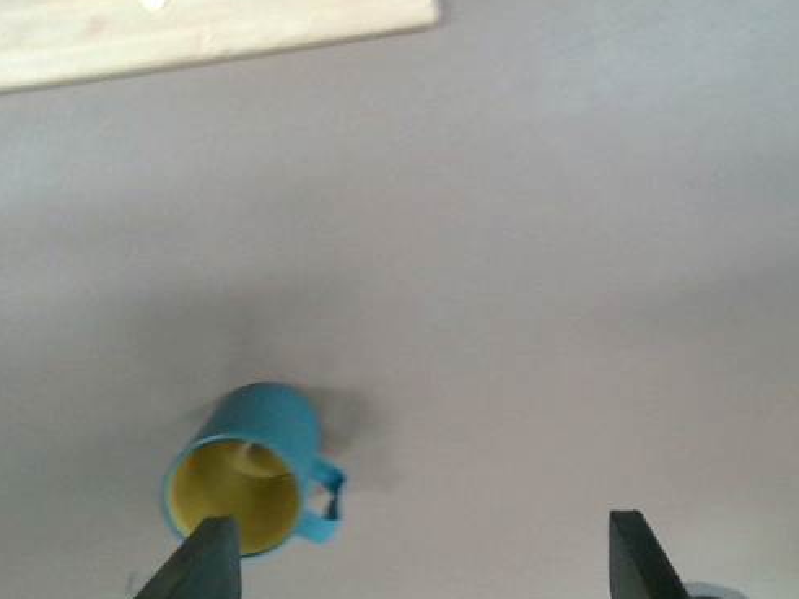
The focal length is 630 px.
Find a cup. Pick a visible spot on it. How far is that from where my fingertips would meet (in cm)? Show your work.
Where the fingertips would meet: pixel (426, 524), depth ≈ 16.4 cm
Cup: pixel (253, 464), depth ≈ 45.7 cm
Ahead = object depth - fingertip depth = 45.7 - 16.4 = 29.3 cm
Right of the fingertips ≈ -14.5 cm
Down from the fingertips ≈ 6.4 cm
Straight-line distance = √(ahead² + right² + down²) = √(29.3² + (-14.5)² + 6.4²) = 33.3 cm
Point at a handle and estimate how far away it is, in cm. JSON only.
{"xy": [313, 528], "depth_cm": 41.5}
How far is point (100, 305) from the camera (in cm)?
43.6
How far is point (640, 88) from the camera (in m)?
0.439
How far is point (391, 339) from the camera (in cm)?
46.0
